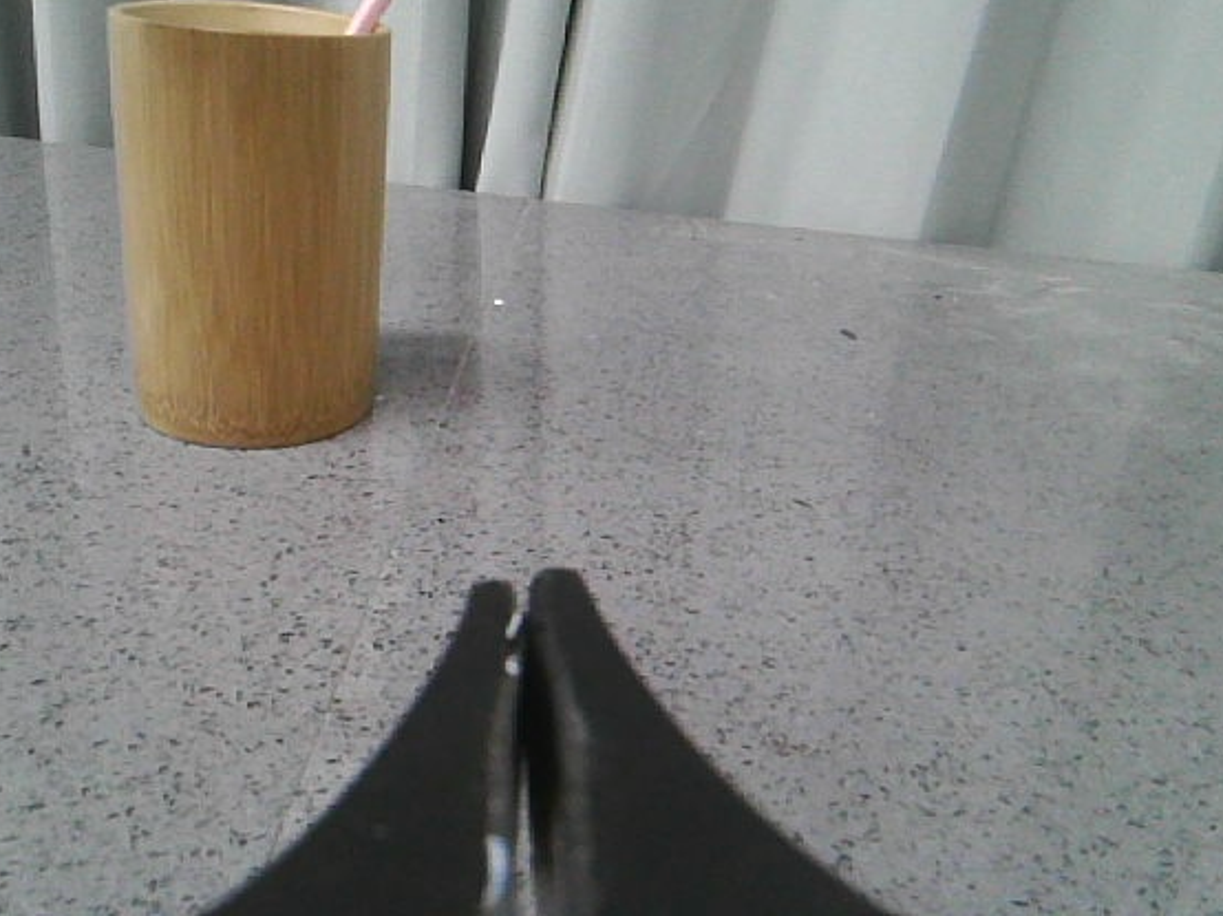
From one end to the other, the bamboo cup is roughly 14.7 cm.
Width-wise, the bamboo cup comes in at 7.6 cm.
The straight-line distance between the bench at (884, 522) and the bamboo cup at (254, 221) is 21.1 cm.
